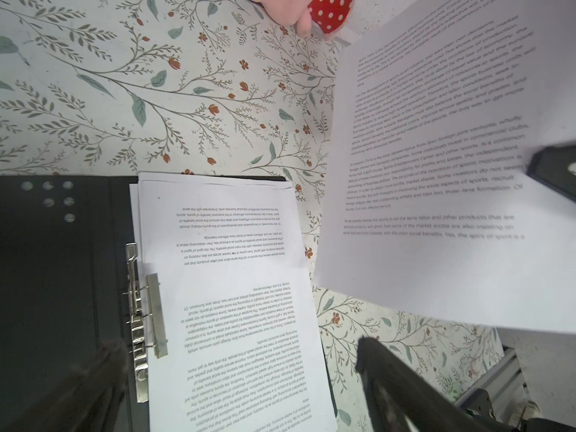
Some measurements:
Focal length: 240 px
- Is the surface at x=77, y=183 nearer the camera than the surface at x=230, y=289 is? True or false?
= true
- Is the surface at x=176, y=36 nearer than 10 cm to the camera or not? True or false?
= false
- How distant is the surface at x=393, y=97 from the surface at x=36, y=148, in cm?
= 34.2
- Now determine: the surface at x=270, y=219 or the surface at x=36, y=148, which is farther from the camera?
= surface at x=270, y=219
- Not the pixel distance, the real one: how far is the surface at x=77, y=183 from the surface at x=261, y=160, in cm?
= 22.4
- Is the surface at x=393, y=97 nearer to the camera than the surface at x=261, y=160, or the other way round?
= surface at x=393, y=97
